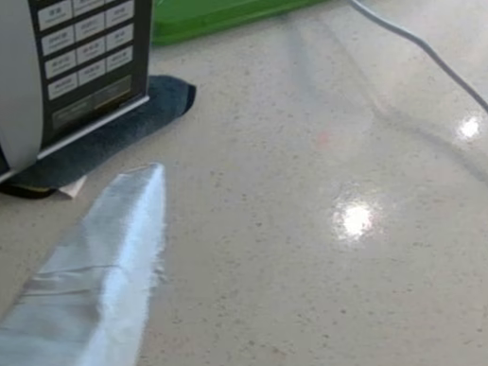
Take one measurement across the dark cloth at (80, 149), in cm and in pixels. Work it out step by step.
Real size ≈ 18.0 cm
Opposite edges: (7, 194), (188, 83)
Size in pixels = √((188 - 7)² + (194 - 83)²) = 212 px
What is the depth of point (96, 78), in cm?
41.3
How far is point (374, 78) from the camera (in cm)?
60.7
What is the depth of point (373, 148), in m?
0.562
